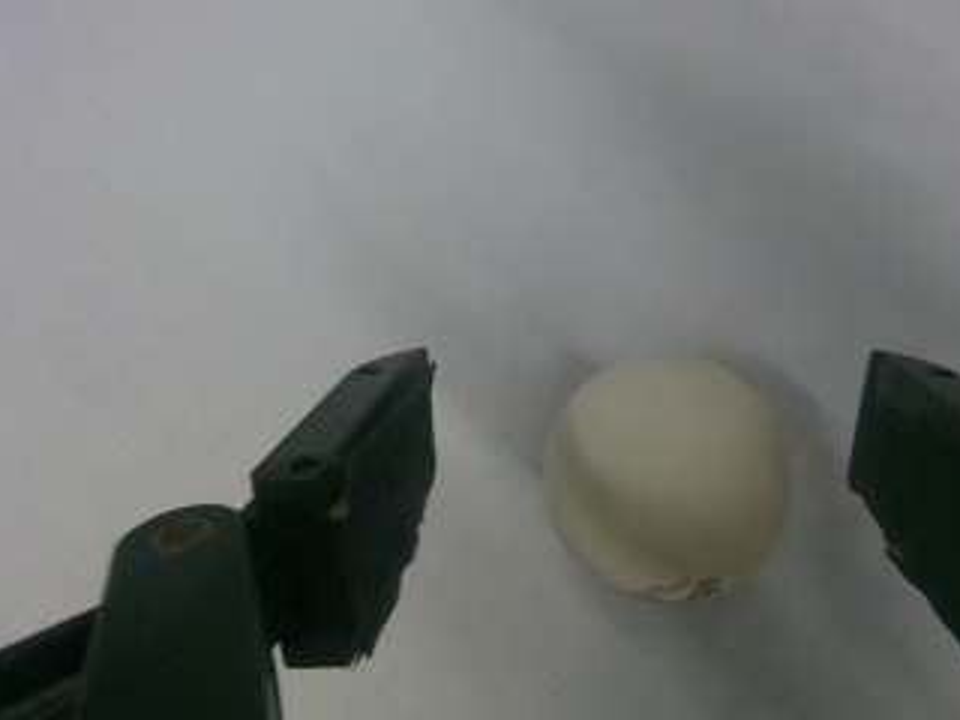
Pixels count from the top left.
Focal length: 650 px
Prompt: Looking at the cream ping-pong ball at 664,460, how wide is it?
Response: 4.5 centimeters

